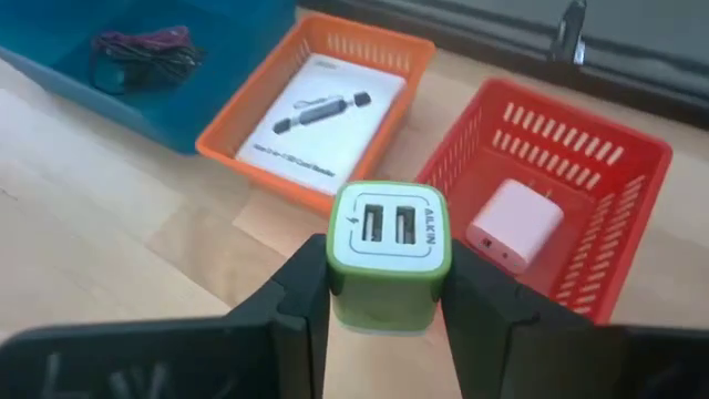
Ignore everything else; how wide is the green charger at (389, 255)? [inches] Just about 1.2 inches.
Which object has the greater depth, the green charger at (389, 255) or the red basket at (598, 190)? The red basket is the more distant one.
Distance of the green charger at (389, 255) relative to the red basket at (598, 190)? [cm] Somewhere around 22.8 centimetres.
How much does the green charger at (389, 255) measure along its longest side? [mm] 46 millimetres end to end.
